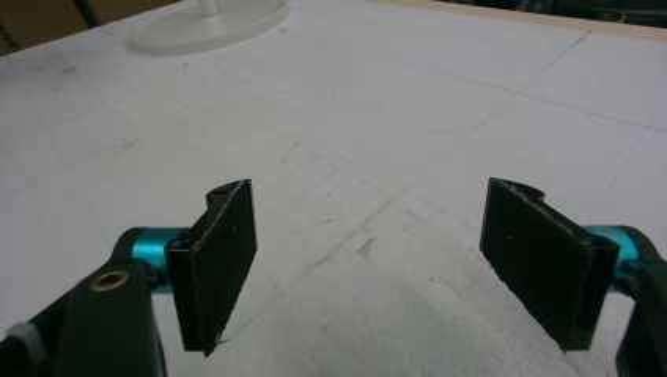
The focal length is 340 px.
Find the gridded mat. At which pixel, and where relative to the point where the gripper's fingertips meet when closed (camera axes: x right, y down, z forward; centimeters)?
(362, 157), offset (0.8, -2.4, 8.8)

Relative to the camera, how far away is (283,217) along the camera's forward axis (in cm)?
17.3

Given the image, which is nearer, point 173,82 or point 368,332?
point 368,332

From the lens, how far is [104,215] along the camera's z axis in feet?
0.63

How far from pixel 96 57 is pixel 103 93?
135 millimetres

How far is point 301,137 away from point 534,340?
0.543 feet

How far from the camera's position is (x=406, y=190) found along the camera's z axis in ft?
0.57

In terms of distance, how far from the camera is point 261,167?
20.7 cm

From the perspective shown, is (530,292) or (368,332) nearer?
(530,292)

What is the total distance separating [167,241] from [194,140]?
0.18 m

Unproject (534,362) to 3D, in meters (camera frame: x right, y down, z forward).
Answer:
(0.065, 0.056, 0.109)

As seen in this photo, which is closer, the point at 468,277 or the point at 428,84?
the point at 468,277

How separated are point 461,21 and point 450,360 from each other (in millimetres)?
338

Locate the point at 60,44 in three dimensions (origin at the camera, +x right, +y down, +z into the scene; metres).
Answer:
(-0.390, -0.206, 0.486)

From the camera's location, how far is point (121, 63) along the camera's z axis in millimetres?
392

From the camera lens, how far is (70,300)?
2.29 inches

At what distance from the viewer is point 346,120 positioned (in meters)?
0.23

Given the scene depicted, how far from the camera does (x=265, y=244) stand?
0.530 feet
